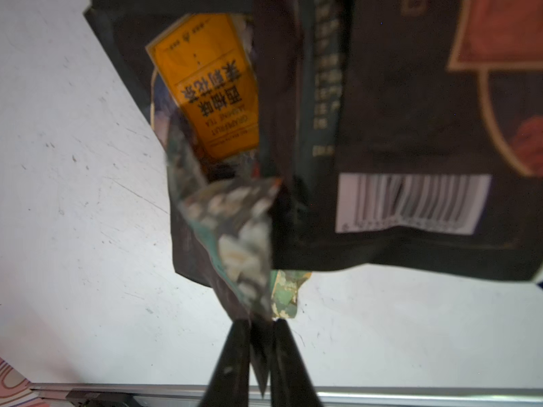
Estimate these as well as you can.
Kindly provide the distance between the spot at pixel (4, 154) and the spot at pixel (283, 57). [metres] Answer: 0.220 metres
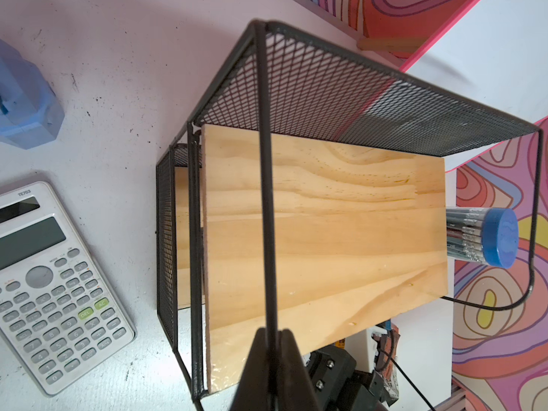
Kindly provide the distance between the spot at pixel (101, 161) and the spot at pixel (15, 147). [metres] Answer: 0.065 metres
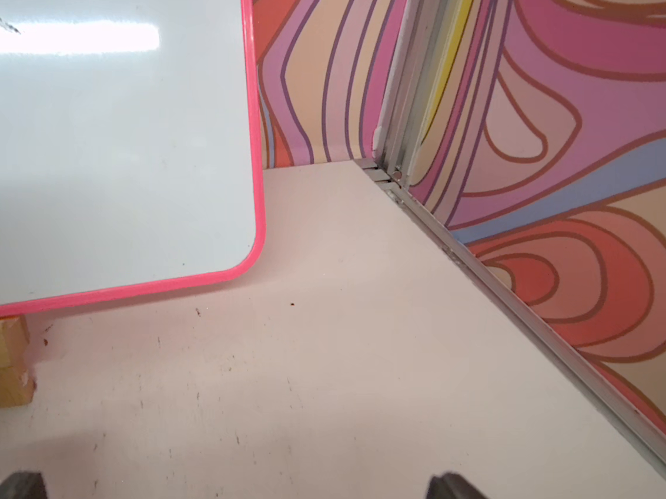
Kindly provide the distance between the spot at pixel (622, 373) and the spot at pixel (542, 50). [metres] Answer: 0.224 metres
